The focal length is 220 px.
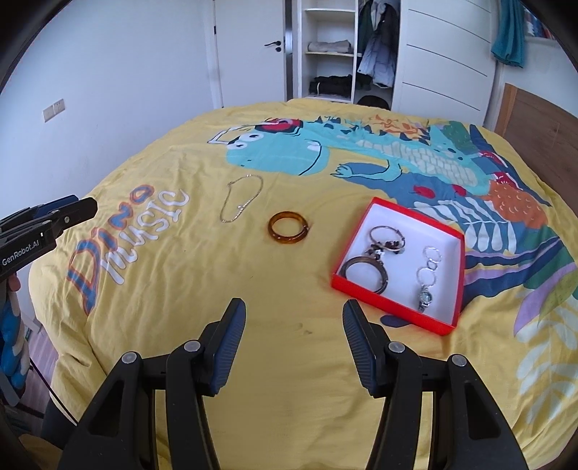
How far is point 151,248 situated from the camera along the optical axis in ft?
1.246

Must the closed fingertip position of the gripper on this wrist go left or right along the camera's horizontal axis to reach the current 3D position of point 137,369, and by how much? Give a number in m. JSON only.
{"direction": "left", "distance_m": 0.056}

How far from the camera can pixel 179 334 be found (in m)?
0.272

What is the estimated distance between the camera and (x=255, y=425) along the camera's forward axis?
19.7 cm

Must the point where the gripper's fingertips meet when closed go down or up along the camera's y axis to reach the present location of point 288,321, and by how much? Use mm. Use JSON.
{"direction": "down", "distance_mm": 66}

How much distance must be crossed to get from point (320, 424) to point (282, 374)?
3.20 inches

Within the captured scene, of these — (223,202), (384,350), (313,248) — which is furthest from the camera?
(223,202)

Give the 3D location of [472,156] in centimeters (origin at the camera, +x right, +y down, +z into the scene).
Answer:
(71.1, -35.7, 62.0)

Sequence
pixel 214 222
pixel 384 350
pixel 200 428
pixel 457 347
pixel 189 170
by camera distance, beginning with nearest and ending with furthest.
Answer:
pixel 200 428
pixel 384 350
pixel 457 347
pixel 214 222
pixel 189 170

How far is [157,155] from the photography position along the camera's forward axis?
0.700 m

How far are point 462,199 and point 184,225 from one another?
0.698 m

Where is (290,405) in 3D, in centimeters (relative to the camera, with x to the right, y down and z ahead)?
(-0.4, 18.9, 21.6)

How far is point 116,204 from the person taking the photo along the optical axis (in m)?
0.498

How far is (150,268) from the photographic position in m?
0.348

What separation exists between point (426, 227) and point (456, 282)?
0.130m

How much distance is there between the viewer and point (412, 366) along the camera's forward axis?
6.2 cm

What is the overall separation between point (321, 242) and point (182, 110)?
7.128 ft

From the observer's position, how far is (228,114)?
1.015 metres

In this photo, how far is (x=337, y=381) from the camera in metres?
0.234

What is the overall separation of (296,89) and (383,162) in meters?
1.708

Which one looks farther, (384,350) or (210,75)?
(210,75)

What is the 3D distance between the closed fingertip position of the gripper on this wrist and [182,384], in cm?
8.4

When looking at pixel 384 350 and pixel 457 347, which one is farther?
pixel 457 347

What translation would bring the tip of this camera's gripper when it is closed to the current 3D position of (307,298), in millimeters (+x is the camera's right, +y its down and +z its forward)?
(19, 39, 188)

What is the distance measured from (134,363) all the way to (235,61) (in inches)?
97.50

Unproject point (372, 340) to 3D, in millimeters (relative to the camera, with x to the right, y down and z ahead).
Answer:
(31, 38, 80)

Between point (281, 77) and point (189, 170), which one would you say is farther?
point (281, 77)
